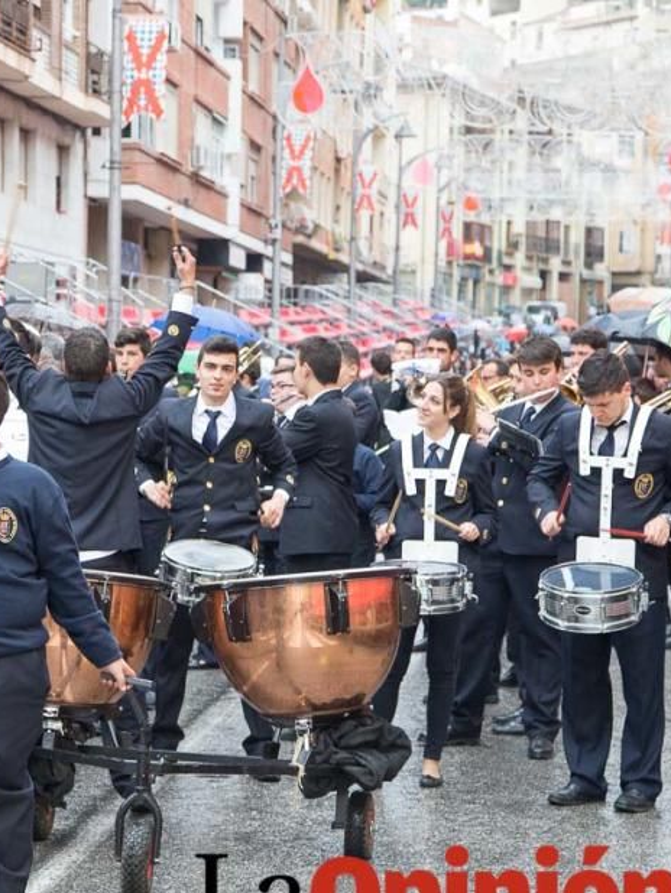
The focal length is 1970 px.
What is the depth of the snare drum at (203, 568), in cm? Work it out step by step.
Edges: (159, 573), (259, 573)
True size ≈ 38.7 cm
Apparent size = 259 − 159 = 100 px
Depth = focal length × true size ÷ apparent size = 1970 × 38.7 ÷ 100 = 762.4 cm
